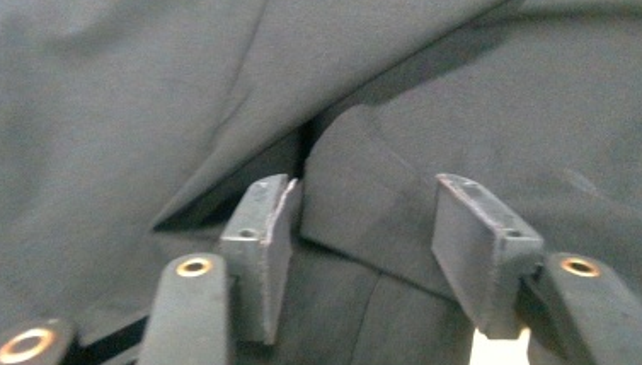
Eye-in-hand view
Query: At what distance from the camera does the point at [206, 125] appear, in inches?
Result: around 5.5 inches
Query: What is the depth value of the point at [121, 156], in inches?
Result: around 4.9 inches
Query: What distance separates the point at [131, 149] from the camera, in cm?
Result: around 12.7 centimetres
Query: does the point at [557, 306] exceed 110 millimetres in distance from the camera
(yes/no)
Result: no
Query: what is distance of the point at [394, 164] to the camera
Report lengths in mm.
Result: around 134 millimetres
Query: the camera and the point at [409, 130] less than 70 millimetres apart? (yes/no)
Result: no
